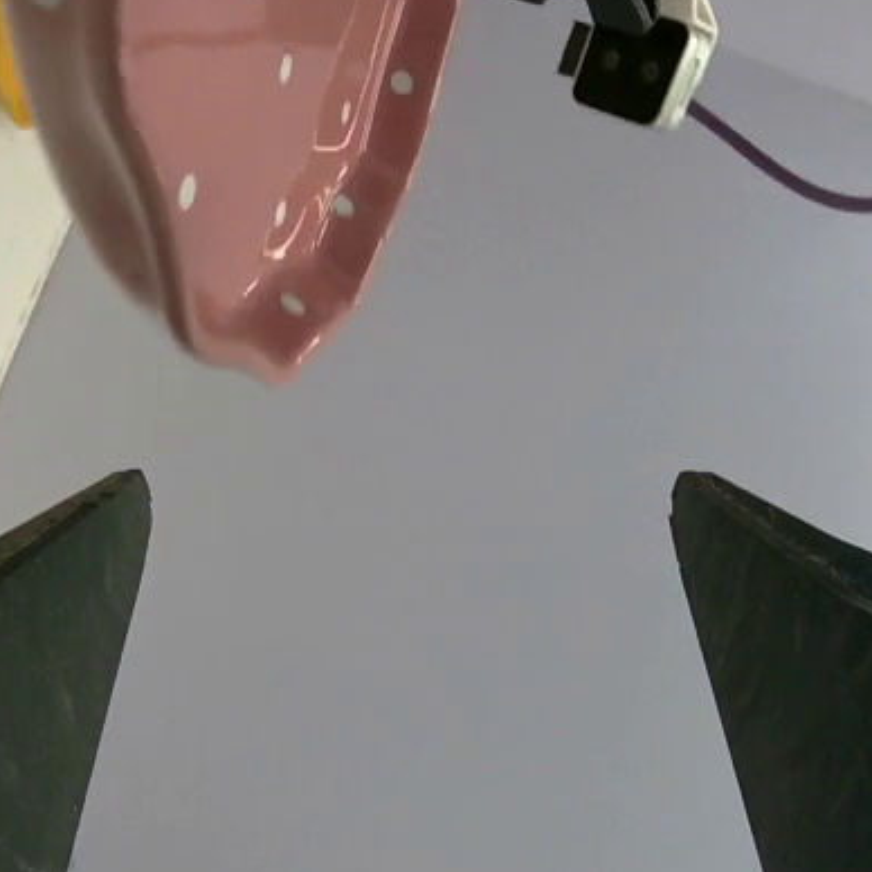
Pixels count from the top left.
(1) The pink plate at [232, 10] — left of the gripper or not? Answer yes or no.
Solution: Yes
(2) how far forward must the claw go to be level with the pink plate at [232, 10]
No need to be exact. Answer in a sentence.
Solution: The remaining forward travel before the fingers are even with the pink plate at [232, 10] is 0.07 m.
